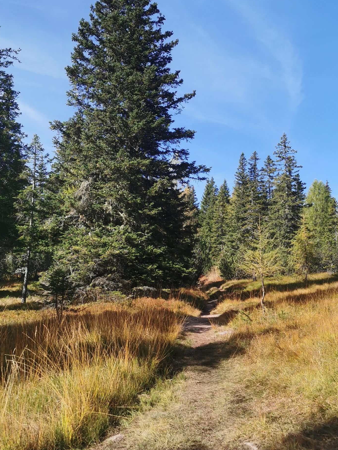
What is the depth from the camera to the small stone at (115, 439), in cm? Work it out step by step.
Edges: (103, 442), (124, 435)
True span parallel to the image plane: about 25.5 cm
Span in pixels = sqrt((124 - 103)^2 + (442 - 435)^2) = 22 px
Focal length: about 300 px
Depth = focal length * true span / span in pixels = 300 * 25.5 / 22 = 347.7 cm
